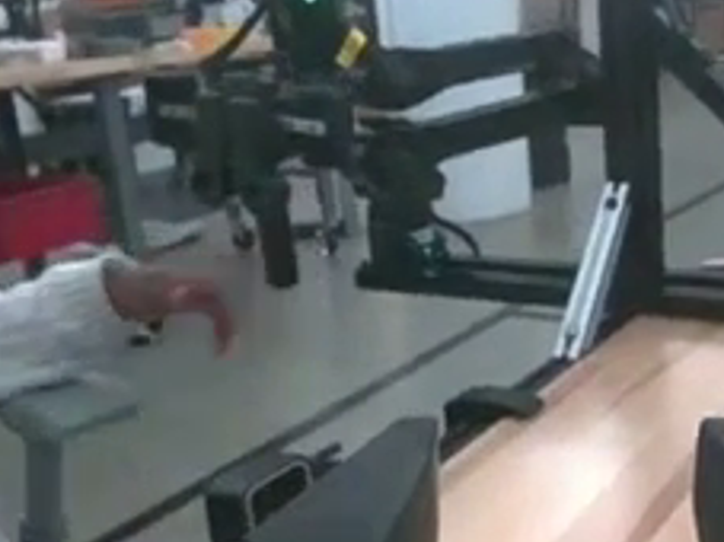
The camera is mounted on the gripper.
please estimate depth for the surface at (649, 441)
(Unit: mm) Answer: The camera is 595 mm from the surface at (649, 441).
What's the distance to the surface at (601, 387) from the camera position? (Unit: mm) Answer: I'd estimate 680 mm.
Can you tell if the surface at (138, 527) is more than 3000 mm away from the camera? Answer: No.
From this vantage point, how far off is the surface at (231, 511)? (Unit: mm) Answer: About 487 mm from the camera.
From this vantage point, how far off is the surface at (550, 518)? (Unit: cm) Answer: Maybe 52.3 cm.
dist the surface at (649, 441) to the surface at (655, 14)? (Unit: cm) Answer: About 33.3 cm.
